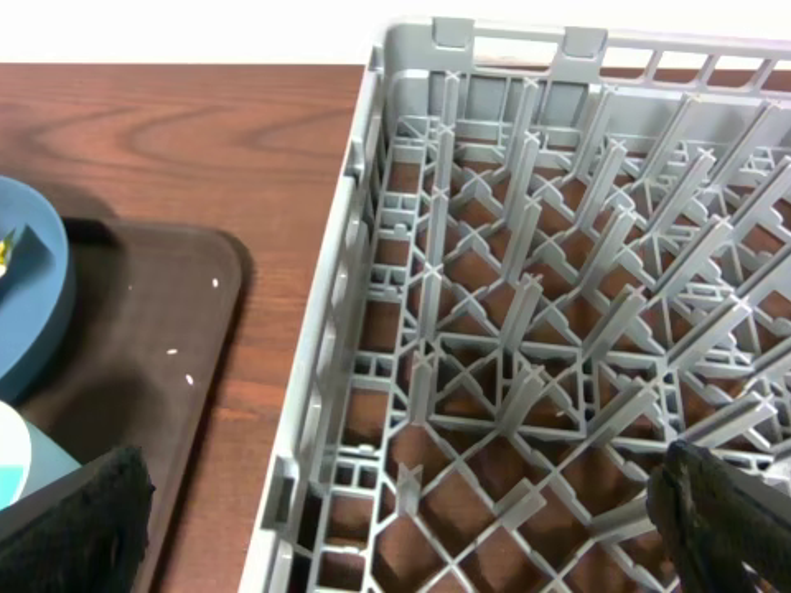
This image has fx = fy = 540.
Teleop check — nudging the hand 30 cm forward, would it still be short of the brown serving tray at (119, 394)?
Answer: no
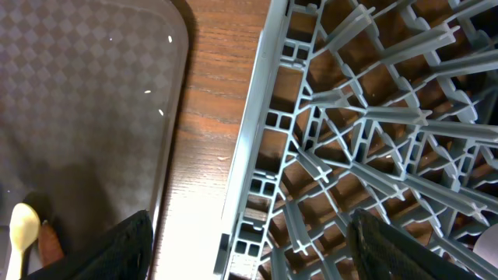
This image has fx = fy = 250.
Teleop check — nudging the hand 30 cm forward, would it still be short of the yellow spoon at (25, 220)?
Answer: no
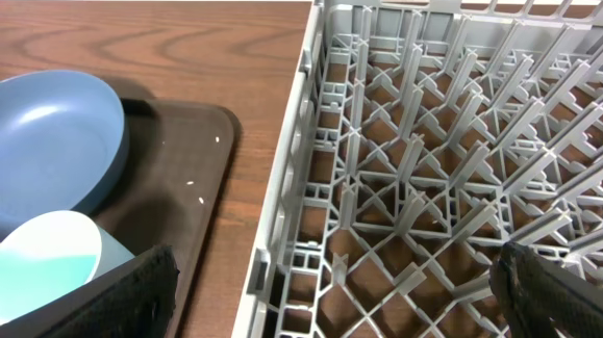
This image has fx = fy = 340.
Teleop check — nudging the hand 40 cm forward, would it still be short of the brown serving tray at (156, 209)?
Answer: no
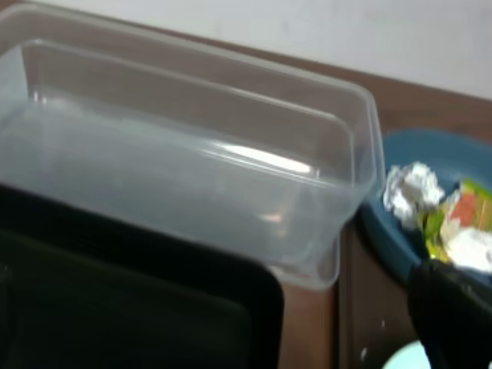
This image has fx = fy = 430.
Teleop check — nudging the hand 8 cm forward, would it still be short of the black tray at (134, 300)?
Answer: yes
